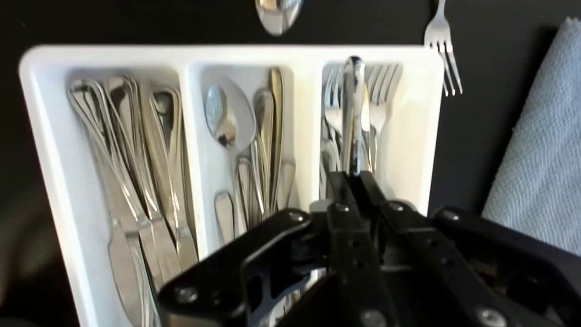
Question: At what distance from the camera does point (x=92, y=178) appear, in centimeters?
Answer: Close to 26.5 centimeters.

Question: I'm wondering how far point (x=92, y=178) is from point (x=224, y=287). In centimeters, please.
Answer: Looks like 22.8 centimeters.

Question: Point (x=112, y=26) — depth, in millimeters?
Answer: Roughly 246 millimeters.

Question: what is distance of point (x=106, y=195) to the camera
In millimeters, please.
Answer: Approximately 269 millimeters.

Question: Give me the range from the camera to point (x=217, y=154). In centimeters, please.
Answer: It's about 27.5 centimeters away.

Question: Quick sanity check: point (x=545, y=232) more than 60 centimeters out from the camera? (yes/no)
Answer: No

